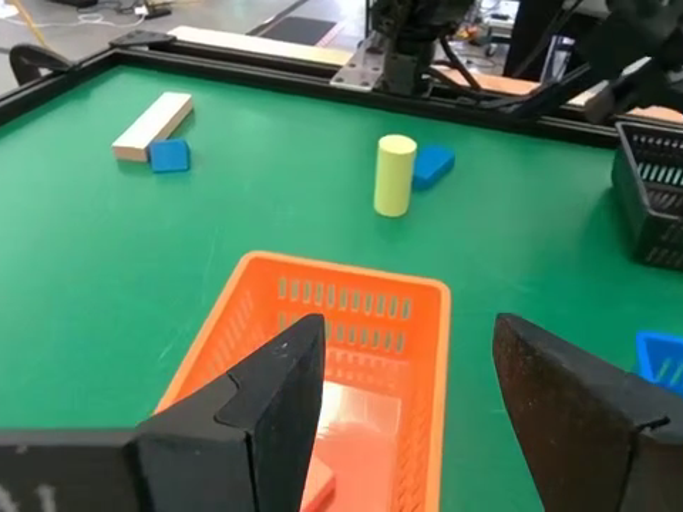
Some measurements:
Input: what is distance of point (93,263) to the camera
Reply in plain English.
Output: Point (93,263) has a depth from the camera of 32.6 centimeters.
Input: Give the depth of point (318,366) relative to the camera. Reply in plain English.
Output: In this image, the depth of point (318,366) is roughly 9.2 centimeters.
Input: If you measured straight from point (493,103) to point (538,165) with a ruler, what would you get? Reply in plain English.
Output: Taking depth into account, point (493,103) and point (538,165) are 9.9 centimeters apart.
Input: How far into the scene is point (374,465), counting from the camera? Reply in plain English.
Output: Point (374,465) appears at a camera distance of 22.1 centimeters.
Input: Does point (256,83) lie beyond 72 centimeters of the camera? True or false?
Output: False
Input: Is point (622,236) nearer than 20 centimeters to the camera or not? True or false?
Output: False
